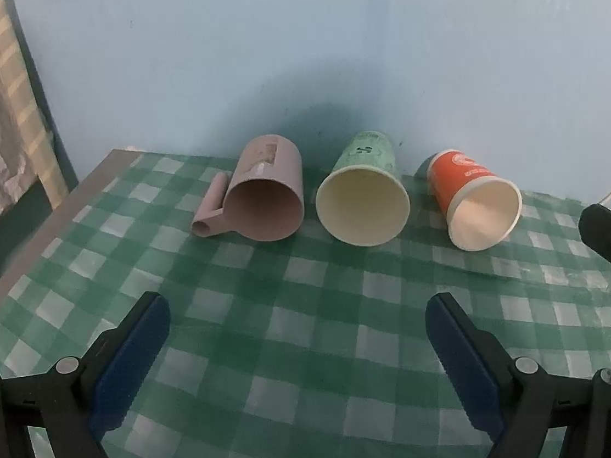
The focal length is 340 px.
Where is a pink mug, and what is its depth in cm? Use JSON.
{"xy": [263, 199], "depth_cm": 34.4}
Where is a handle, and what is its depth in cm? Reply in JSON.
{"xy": [208, 222], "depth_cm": 31.9}
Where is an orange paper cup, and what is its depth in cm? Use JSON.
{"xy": [479, 202], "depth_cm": 35.3}
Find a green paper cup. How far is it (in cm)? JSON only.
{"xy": [363, 204], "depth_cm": 33.0}
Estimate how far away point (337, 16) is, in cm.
32.2
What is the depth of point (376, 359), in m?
0.232
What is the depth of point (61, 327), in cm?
22.7
